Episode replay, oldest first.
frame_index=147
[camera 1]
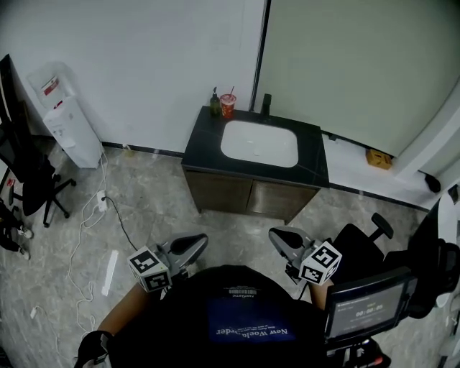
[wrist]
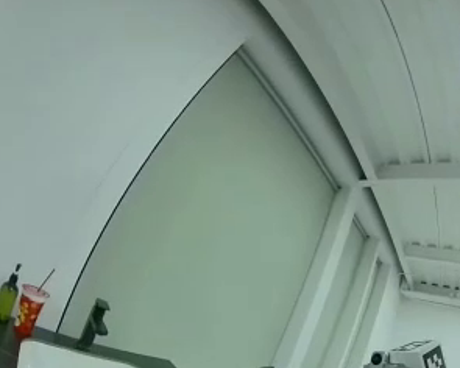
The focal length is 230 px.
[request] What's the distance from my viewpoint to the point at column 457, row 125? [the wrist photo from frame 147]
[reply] about 1.34 m
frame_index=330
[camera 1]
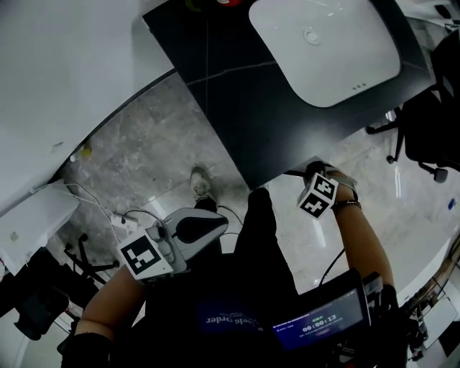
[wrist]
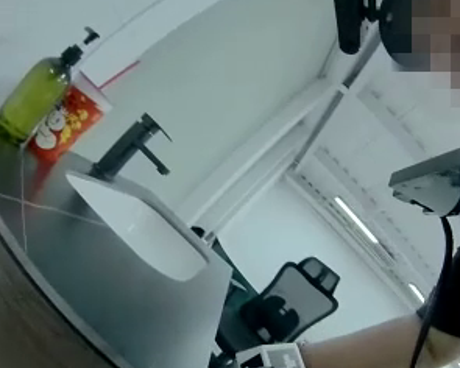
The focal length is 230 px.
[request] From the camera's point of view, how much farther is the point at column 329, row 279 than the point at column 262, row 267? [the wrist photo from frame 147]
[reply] about 0.25 m
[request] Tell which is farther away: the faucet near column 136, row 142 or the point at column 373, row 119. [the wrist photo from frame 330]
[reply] the point at column 373, row 119
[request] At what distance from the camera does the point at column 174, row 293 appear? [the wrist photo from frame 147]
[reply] about 1.12 m
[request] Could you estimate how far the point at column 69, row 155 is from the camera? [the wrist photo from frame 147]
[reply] about 0.83 m
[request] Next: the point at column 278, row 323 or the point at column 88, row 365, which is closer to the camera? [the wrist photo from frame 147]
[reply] the point at column 88, row 365
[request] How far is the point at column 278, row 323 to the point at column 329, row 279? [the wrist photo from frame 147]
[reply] about 0.60 m
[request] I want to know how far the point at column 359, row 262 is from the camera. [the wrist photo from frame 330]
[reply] about 4.41 m
